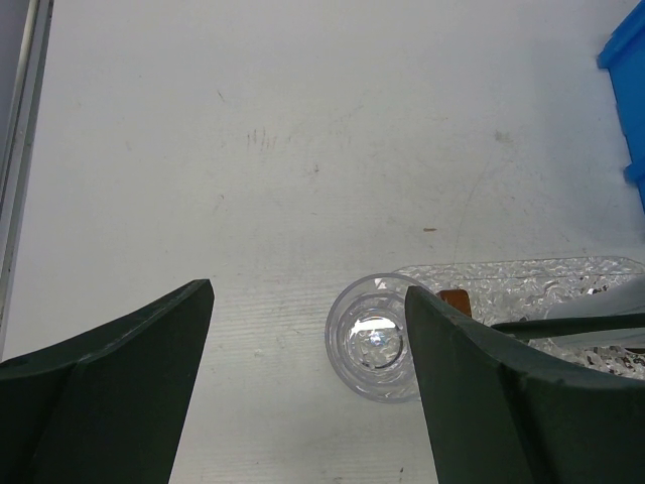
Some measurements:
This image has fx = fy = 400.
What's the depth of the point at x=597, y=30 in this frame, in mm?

440 millimetres

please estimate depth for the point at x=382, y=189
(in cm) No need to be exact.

39 centimetres

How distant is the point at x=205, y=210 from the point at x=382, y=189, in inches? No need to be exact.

7 inches

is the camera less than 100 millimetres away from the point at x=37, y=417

Yes

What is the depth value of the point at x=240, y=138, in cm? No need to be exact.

40 centimetres

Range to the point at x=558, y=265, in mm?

365 millimetres

